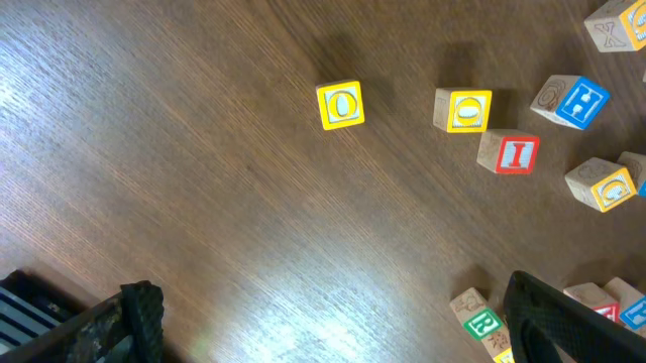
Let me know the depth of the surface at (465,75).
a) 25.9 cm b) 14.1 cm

a

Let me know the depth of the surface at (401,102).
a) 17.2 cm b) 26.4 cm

b

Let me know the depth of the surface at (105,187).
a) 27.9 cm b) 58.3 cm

a

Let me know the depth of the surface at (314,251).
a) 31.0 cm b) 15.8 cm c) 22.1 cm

a

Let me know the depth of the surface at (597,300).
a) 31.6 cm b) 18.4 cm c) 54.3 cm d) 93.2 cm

a

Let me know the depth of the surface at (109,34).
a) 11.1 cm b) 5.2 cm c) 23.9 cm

c

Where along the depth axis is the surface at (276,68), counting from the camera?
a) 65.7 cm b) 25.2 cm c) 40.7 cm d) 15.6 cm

b

